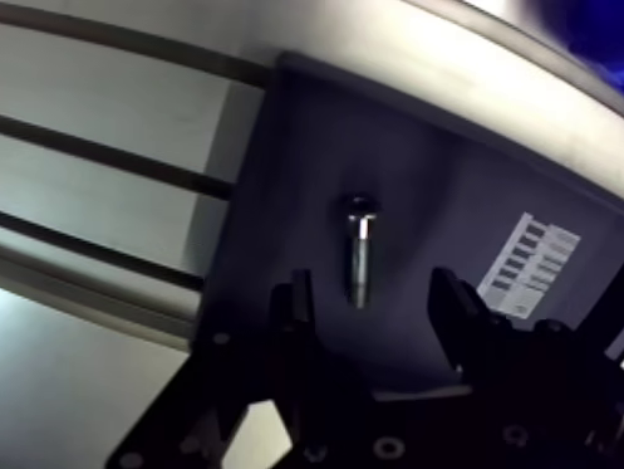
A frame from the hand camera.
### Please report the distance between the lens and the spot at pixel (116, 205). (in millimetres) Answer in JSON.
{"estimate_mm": 198}

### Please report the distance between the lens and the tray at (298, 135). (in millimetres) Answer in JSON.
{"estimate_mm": 176}

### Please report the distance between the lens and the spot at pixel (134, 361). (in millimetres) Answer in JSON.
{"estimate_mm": 226}

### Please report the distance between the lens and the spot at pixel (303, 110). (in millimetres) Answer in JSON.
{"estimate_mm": 171}

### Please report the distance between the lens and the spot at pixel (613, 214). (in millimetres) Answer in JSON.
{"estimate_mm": 192}

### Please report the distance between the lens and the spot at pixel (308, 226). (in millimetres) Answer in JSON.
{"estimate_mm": 196}

